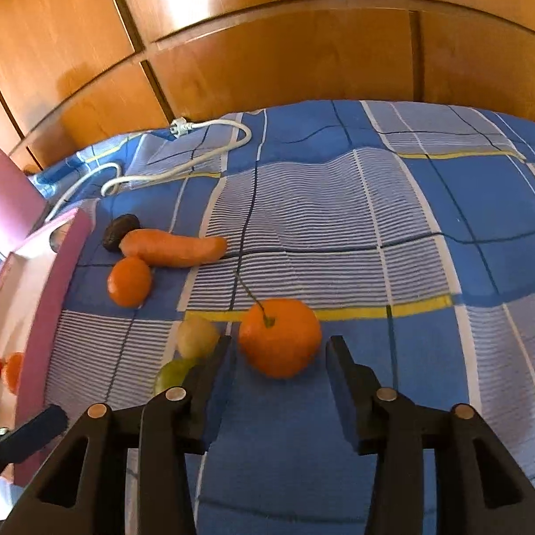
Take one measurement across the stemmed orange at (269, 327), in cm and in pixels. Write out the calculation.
True size ≈ 3.5 cm
Opposite edges: (253, 367), (282, 298)
Apparent size = sqrt((282 - 253)^2 + (367 - 298)^2) = 75 px
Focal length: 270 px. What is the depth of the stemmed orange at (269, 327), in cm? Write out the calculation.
Distance from the camera = focal length * true size / apparent size = 270 * 3.5 / 75 = 12.6 cm
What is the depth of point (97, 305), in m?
0.191
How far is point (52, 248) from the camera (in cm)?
23.6
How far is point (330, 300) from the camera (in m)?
0.154
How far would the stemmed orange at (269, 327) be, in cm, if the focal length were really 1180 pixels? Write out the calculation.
Distance from the camera = focal length * true size / apparent size = 1180 * 3.5 / 75 = 55.1 cm
